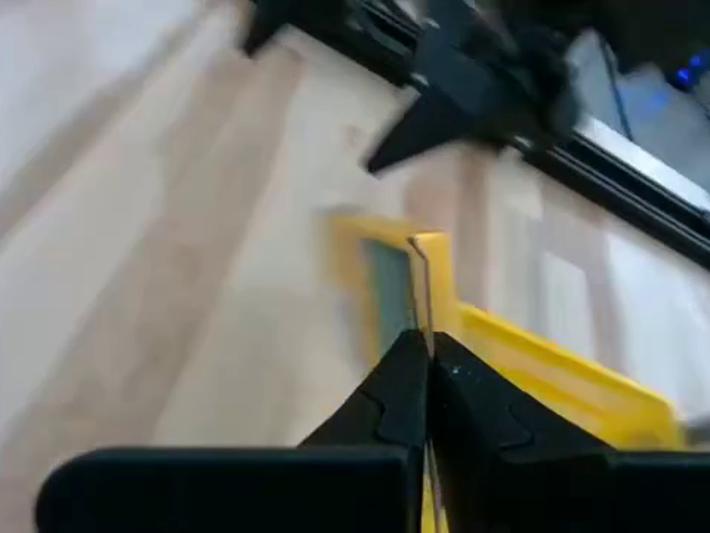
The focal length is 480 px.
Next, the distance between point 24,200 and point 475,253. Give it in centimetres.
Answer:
I'd say 27.1 cm.
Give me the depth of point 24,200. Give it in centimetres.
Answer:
The depth is 22.9 cm.
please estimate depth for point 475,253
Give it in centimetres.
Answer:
It's roughly 34.9 cm from the lens.
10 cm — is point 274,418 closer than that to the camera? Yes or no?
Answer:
No
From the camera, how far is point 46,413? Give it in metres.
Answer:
Around 0.188 m.
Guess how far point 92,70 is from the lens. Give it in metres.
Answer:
Maybe 0.287 m.
